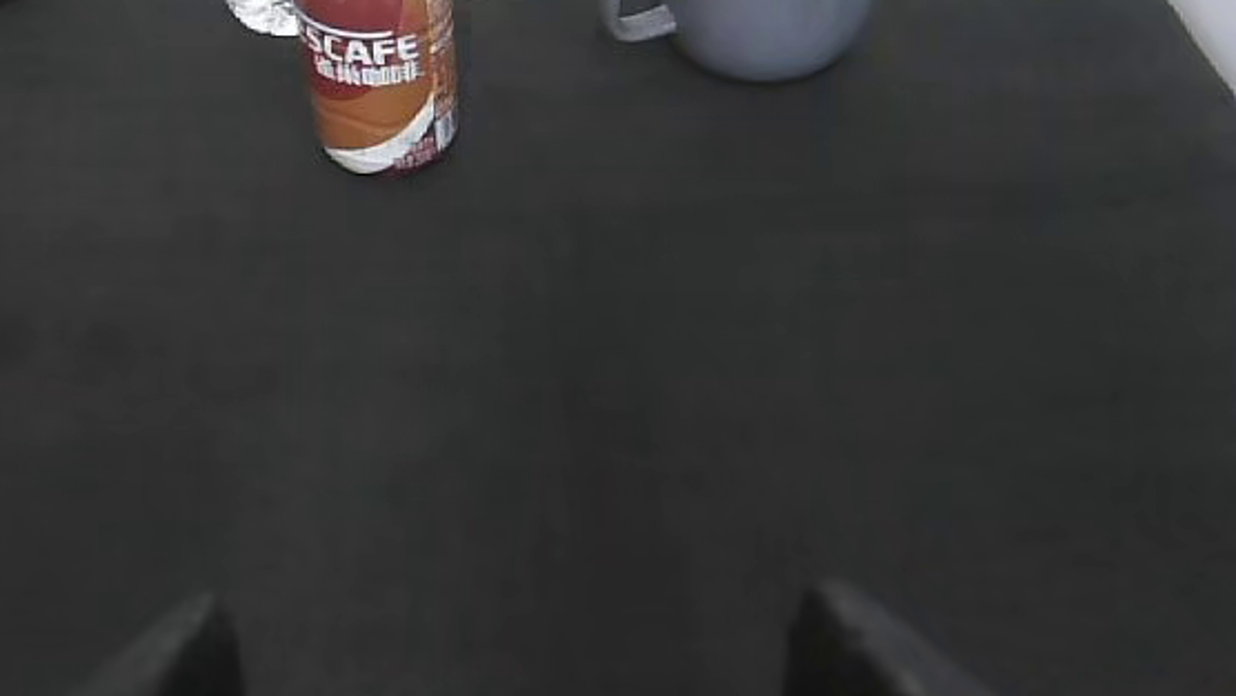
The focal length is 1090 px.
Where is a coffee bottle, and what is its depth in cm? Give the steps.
Location: (374, 7)
Opposite edges: (307, 64), (453, 55)
Apparent span = sqrt((453 - 307)^2 + (64 - 55)^2) = 146 px
Physical span: about 4.5 cm
Depth = focal length * physical span / apparent span = 1090 * 4.5 / 146 = 33.6 cm
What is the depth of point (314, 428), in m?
0.30
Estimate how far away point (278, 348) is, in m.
0.32
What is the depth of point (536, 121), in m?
0.38
